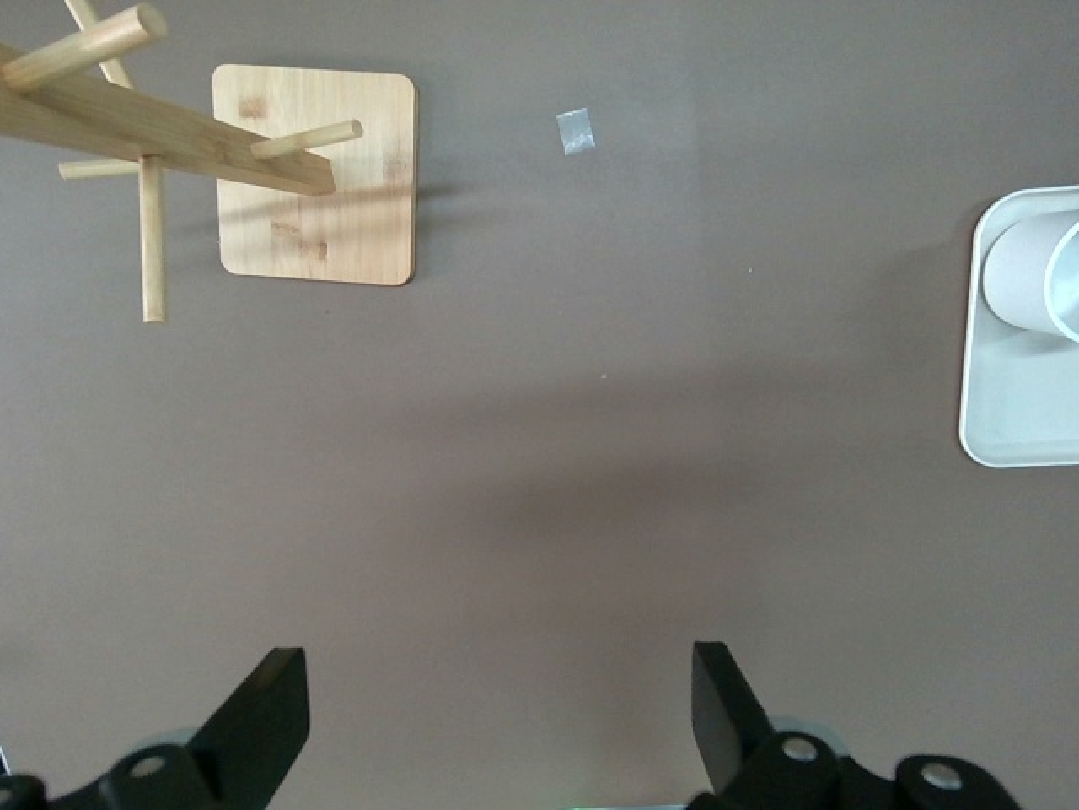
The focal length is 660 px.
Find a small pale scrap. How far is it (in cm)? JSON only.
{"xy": [575, 127], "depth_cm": 50.3}
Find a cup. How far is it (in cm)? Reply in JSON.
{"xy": [1032, 265], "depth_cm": 44.5}
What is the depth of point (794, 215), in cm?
50.7
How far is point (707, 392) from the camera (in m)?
0.544
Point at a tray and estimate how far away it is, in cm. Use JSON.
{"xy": [1020, 375], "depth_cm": 52.4}
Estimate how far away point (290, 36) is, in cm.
50.1
